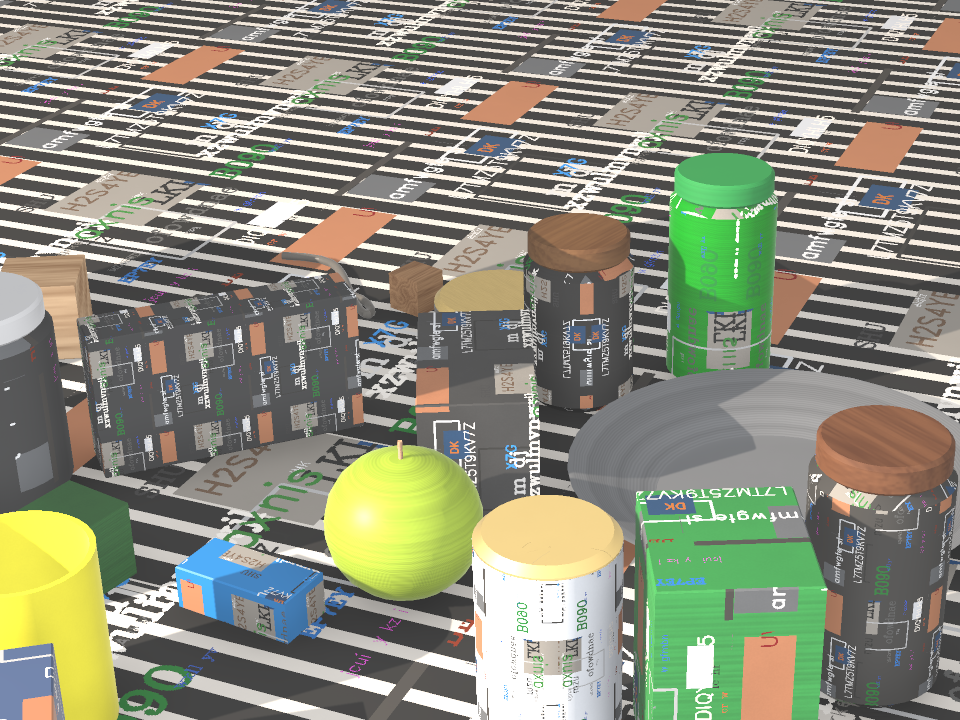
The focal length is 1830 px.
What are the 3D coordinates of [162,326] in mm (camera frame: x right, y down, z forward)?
(-184, -19, 1063)

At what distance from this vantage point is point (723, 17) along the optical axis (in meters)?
1.914

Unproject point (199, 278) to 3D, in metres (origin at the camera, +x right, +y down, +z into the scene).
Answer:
(-0.206, -0.060, 1.347)

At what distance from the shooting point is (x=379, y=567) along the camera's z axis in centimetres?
92.7

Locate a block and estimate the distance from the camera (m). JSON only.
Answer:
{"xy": [414, 287], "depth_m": 1.269}

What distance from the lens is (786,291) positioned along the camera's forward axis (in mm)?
1300

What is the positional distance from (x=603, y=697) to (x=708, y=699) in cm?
5.2

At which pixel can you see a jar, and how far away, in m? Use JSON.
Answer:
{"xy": [882, 550], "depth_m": 0.828}

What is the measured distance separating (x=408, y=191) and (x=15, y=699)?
0.788m

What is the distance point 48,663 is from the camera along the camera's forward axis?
2.595ft

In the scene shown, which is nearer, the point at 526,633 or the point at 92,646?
the point at 526,633

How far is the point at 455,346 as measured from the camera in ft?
3.501

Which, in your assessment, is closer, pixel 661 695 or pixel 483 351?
pixel 661 695

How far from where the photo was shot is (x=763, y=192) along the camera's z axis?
1.112 meters

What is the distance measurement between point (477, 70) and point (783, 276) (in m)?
0.548

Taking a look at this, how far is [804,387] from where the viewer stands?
3.703 feet

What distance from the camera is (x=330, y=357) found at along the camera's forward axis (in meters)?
1.109

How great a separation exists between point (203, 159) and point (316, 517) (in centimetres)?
60.8

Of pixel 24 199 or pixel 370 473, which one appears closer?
pixel 370 473
